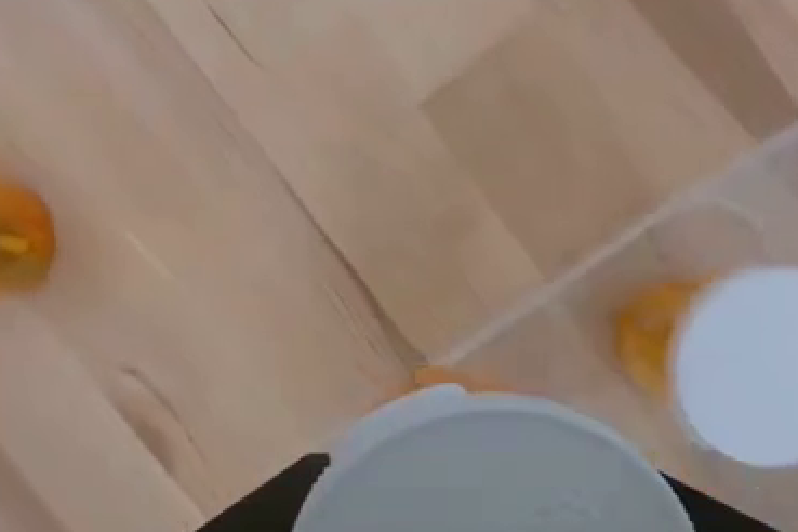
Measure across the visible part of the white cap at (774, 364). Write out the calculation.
Actual size ≈ 4.3 cm
Opposite edges: (774, 269), (774, 466)
Size in pixels = 466 - 269 = 197 px
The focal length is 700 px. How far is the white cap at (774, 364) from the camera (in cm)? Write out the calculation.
Depth = focal length · actual size / size in pixels = 700 · 4.3 / 197 = 15.3 cm
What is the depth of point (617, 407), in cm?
22.6
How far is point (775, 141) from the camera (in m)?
0.213
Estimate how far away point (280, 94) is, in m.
0.216
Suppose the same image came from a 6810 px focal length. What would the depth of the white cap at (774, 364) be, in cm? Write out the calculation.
Depth = focal length · actual size / size in pixels = 6810 · 4.3 / 197 = 148.6 cm
